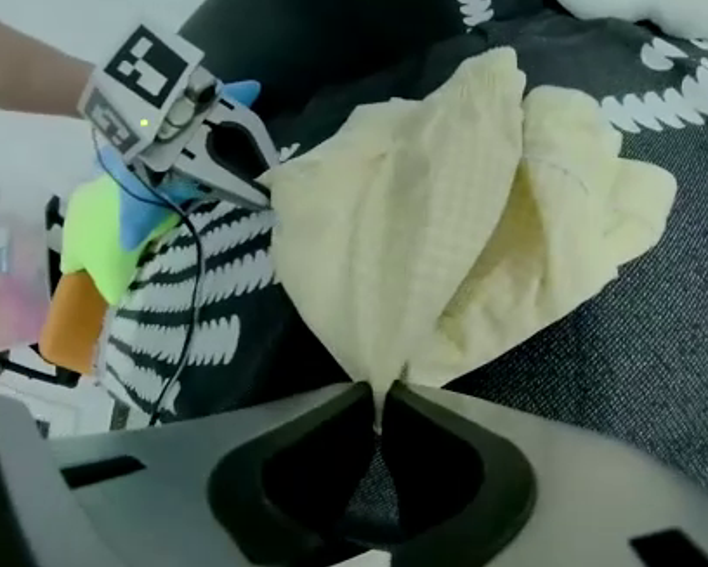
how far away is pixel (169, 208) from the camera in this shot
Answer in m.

0.392 metres

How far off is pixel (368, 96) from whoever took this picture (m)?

0.310 metres

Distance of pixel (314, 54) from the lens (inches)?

13.4 inches

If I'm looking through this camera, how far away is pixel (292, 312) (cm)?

20.5 centimetres

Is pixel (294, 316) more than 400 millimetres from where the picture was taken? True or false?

false

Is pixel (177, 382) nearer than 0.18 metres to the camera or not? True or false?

false

